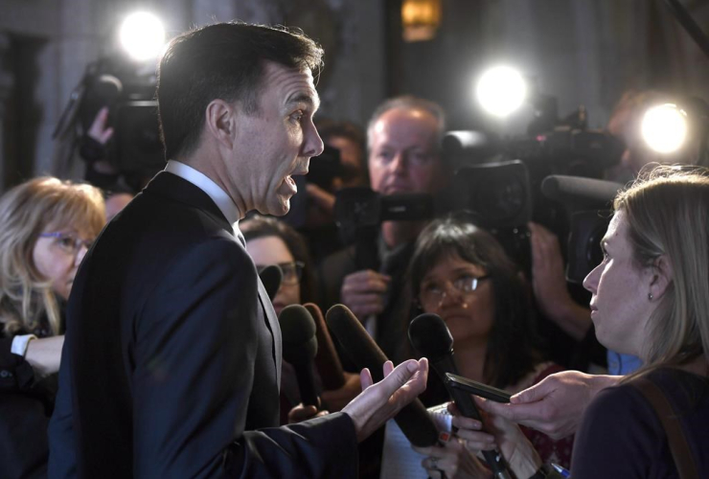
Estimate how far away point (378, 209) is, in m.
2.782
